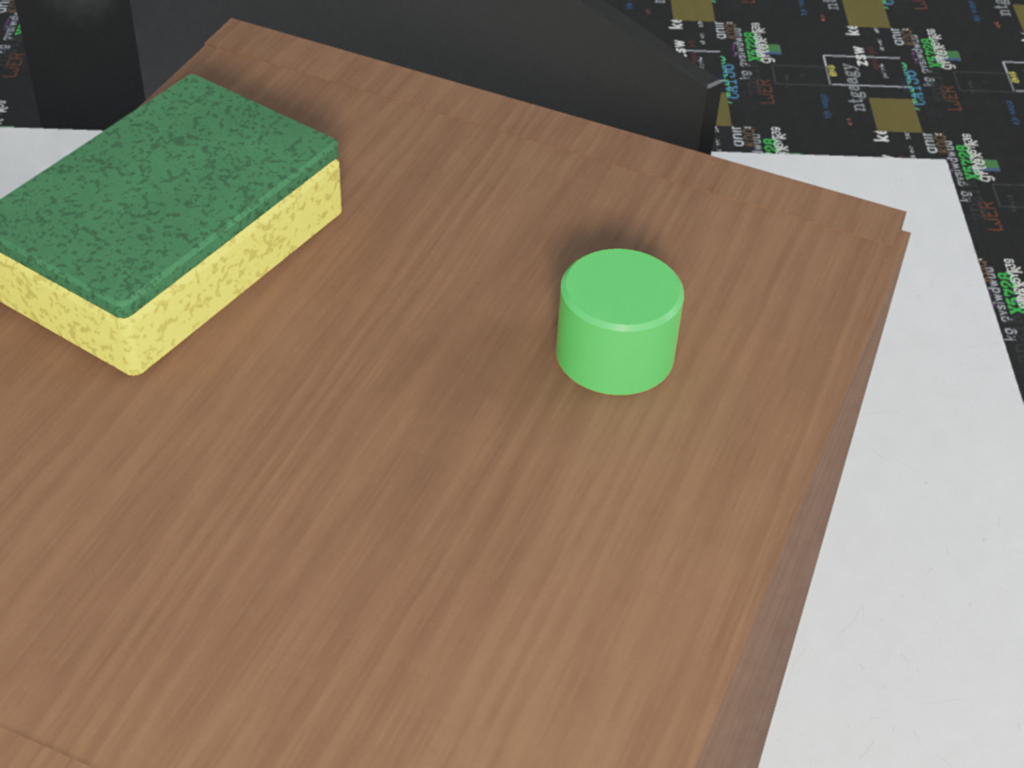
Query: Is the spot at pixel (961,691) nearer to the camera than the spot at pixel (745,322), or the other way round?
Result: Looking at the spot at pixel (745,322) and the spot at pixel (961,691), the camera sits closer to the spot at pixel (745,322).
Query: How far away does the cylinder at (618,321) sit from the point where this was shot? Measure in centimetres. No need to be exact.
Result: Along the camera's viewing axis, the cylinder at (618,321) is 39cm out.
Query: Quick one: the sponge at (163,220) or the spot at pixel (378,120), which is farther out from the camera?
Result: When the spot at pixel (378,120) and the sponge at (163,220) are compared by camera distance, the farther is the spot at pixel (378,120).
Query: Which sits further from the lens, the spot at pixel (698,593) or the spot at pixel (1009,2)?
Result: Of the spot at pixel (1009,2) and the spot at pixel (698,593), the more distant from the viewpoint is the spot at pixel (1009,2).
